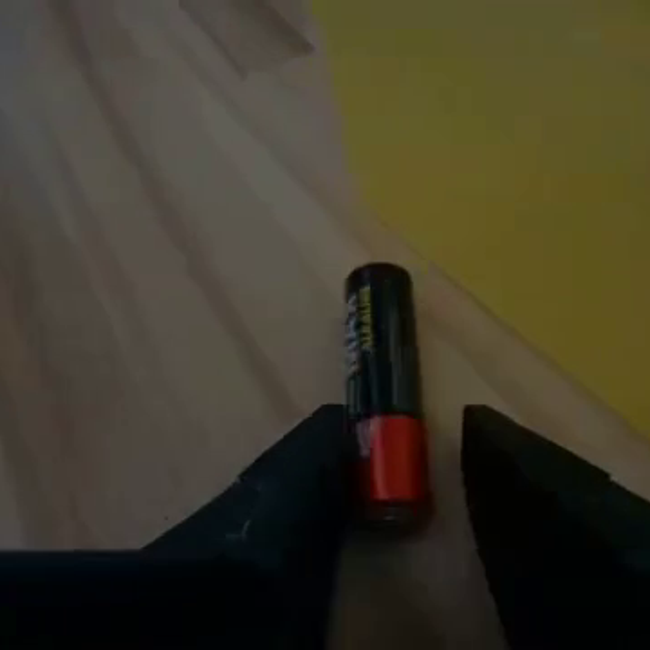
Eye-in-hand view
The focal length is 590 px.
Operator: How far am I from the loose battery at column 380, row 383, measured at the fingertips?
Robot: 1.3 cm.
